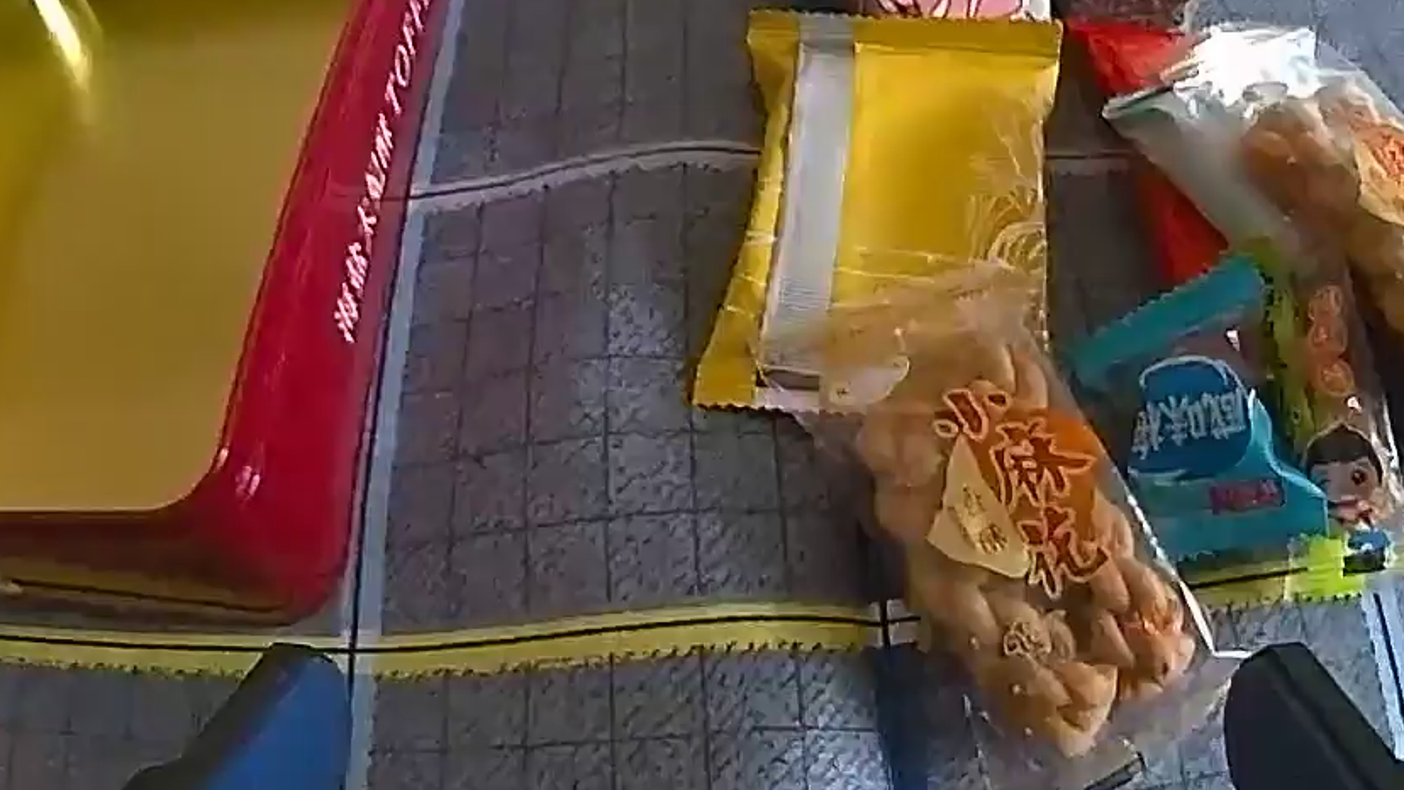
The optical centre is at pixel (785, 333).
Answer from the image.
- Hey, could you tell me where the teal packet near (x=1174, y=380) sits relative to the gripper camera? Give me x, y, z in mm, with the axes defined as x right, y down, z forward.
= (72, 5, 185)
